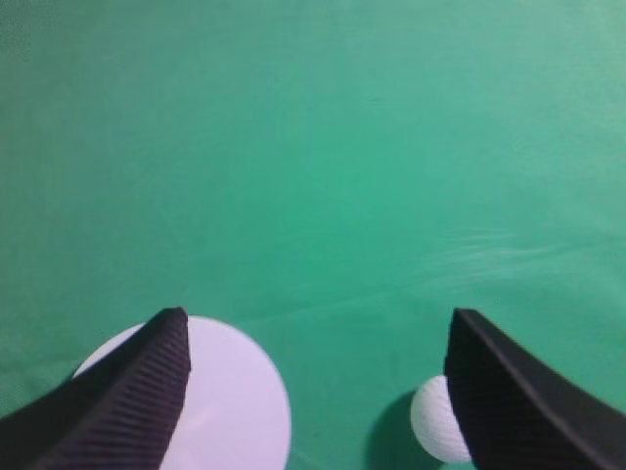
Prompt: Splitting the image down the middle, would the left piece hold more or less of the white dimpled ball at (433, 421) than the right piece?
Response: less

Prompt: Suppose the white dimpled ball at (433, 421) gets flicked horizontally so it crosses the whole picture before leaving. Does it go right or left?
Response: left

